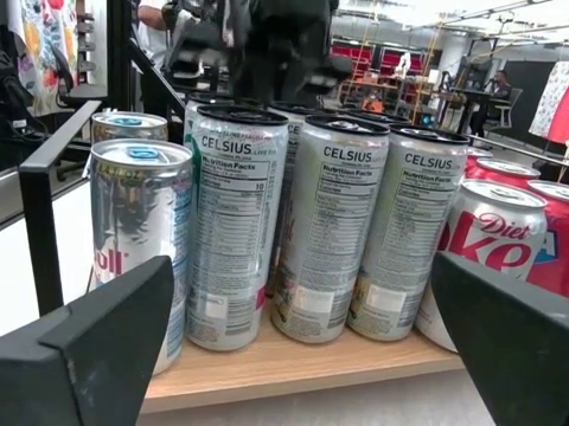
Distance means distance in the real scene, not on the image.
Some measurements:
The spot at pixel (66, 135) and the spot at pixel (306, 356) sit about 20.4 centimeters from each other.
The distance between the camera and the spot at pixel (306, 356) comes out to 26.1 centimeters.
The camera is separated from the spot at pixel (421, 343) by 29.2 centimeters.
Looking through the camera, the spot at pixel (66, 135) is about 20.6 centimeters away.
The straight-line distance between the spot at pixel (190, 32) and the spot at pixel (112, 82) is 51.5 centimeters.
